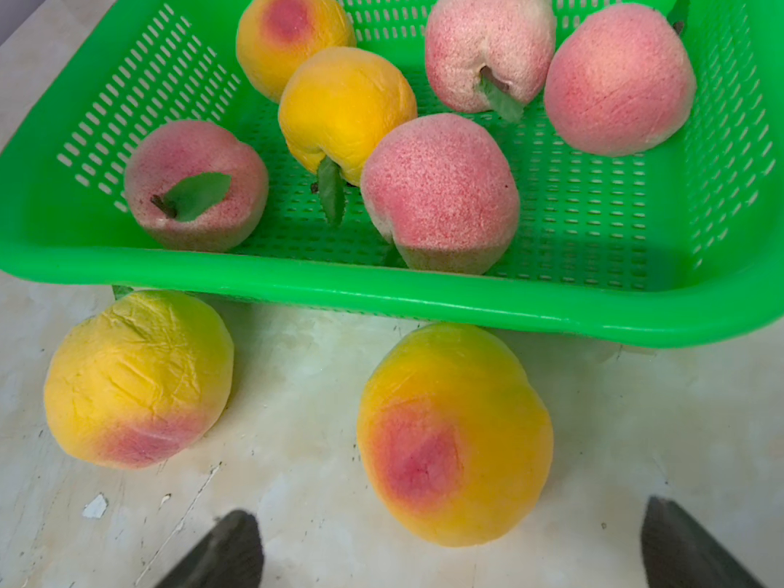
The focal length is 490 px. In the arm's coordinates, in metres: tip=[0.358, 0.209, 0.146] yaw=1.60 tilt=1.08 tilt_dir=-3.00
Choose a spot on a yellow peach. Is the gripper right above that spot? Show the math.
Yellow peach: at (453, 414)
Going straight down, the gripper lands at: (521, 582)
Error right in the image ≈ -0.014 m
Error up in the image ≈ 0.043 m
Image right, in the arm's axes = (cos(yaw), sin(yaw)) = (cos(1.60), sin(1.60)) = (-0.029, 1.000)
Image up, in the arm's axes = (-sin(yaw), cos(yaw)) = (-1.000, -0.029)
Move = error right * image right + error up * image up = -0.014 * (-0.029, 1.000) + 0.043 * (-1.000, -0.029) = (-0.043, -0.015) m
New position = tip + move = (0.358, 0.209) + (-0.043, -0.015) = (0.315, 0.194) m
Distance to move = sqrt((-0.043)^2 + (-0.015)^2) = 0.046 m
Lined up (within 0.02 m)? 0.046 >= 0.02, so no
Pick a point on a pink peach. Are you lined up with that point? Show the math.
Pink peach: at (439, 187)
Going straight down, the gripper lands at: (521, 582)
Error right in the image ≈ -0.019 m
Error up in the image ≈ 0.137 m
Image right, in the arm's axes = (cos(yaw), sin(yaw)) = (cos(1.60), sin(1.60)) = (-0.029, 1.000)
Image up, in the arm's axes = (-sin(yaw), cos(yaw)) = (-1.000, -0.029)
Move = error right * image right + error up * image up = -0.019 * (-0.029, 1.000) + 0.137 * (-1.000, -0.029) = (-0.136, -0.023) m
New position = tip + move = (0.358, 0.209) + (-0.136, -0.023) = (0.222, 0.186) m
Distance to move = sqrt((-0.136)^2 + (-0.023)^2) = 0.138 m
Lined up (within 0.02 m)? 0.138 >= 0.02, so no
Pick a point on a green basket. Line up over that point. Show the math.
Green basket: at (672, 244)
Going straight down, the gripper lands at: (521, 582)
Error right in the image ≈ 0.089 m
Error up in the image ≈ 0.139 m
Image right, in the arm's axes = (cos(yaw), sin(yaw)) = (cos(1.60), sin(1.60)) = (-0.029, 1.000)
Image up, in the arm's axes = (-sin(yaw), cos(yaw)) = (-1.000, -0.029)
Move = error right * image right + error up * image up = 0.089 * (-0.029, 1.000) + 0.139 * (-1.000, -0.029) = (-0.142, 0.085) m
New position = tip + move = (0.358, 0.209) + (-0.142, 0.085) = (0.216, 0.294) m
Distance to move = sqrt((-0.142)^2 + 0.085^2) = 0.165 m
Lined up before moving (within 0.02 m)? 0.165 >= 0.02, so no
